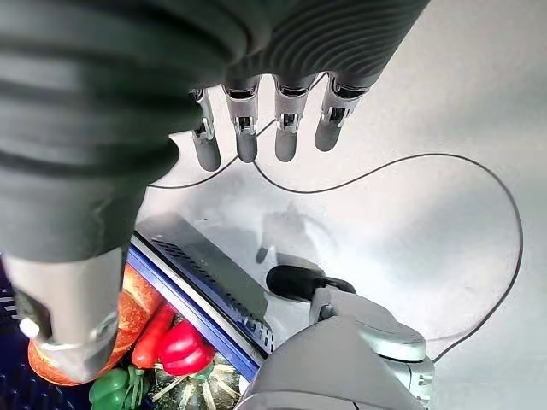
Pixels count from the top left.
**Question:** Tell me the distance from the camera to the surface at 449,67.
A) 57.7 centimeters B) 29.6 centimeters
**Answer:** A)

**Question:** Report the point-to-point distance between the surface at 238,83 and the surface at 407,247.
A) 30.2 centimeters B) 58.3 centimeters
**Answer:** B)

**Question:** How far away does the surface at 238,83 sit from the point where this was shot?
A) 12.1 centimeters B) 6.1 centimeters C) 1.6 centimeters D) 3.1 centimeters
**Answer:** A)

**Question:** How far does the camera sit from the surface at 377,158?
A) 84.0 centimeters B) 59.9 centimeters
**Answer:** B)

